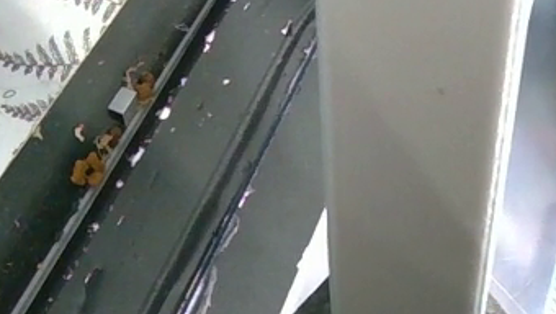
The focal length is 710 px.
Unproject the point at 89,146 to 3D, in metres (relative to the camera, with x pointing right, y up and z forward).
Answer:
(-0.081, 0.004, 0.336)

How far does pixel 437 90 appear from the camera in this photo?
0.076m

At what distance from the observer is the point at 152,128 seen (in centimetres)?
34.6

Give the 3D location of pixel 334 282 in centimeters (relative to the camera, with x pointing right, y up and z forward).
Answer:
(0.8, -1.7, 9.3)

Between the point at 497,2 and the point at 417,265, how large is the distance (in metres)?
0.036

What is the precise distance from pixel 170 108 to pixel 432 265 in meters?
0.276

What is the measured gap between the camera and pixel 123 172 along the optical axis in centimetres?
33.3

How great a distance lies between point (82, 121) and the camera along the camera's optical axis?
0.332m

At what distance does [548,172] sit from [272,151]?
40.2cm

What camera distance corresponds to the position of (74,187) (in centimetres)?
32.7

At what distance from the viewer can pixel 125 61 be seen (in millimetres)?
351

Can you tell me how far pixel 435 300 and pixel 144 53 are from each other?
291 mm

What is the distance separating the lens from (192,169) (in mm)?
359

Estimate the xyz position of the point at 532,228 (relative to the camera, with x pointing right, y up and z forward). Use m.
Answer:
(0.248, -0.069, 0.652)

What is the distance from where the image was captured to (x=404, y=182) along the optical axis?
83 mm

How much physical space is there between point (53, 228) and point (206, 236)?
7.5 cm

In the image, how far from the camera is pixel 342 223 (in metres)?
0.088
